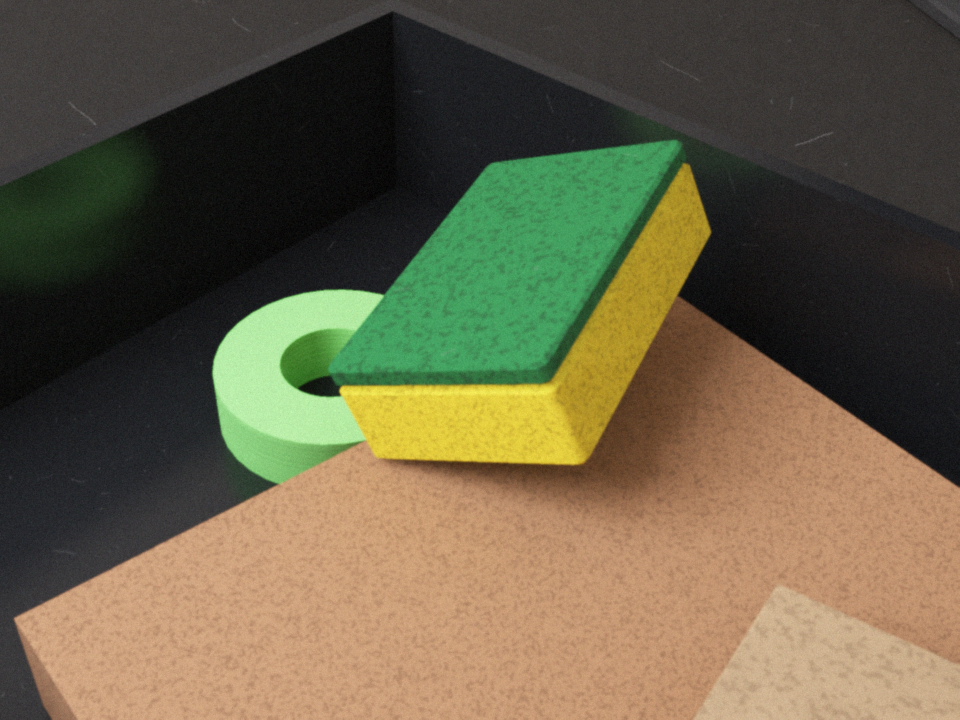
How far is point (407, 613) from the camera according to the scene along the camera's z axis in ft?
0.938

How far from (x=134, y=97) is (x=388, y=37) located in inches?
5.94

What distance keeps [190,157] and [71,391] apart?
0.082m

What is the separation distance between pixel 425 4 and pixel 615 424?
1.140 ft

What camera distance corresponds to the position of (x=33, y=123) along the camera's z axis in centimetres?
52.2

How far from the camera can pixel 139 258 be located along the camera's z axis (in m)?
0.401

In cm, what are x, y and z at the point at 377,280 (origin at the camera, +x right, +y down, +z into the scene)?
(-3.6, -2.8, 44.0)

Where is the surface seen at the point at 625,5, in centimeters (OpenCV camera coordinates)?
(7.2, -17.5, 62.3)

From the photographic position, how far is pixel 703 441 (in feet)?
1.087

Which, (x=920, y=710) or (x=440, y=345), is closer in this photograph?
(x=920, y=710)

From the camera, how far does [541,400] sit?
280 millimetres

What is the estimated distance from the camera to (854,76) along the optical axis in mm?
572

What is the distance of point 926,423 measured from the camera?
1.219 ft

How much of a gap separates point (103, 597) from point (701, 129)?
0.219 metres

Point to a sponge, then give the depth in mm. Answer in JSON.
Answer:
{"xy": [527, 309], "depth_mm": 294}

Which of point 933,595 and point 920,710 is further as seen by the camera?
point 933,595

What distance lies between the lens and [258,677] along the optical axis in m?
0.272

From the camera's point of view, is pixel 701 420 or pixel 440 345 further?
pixel 701 420
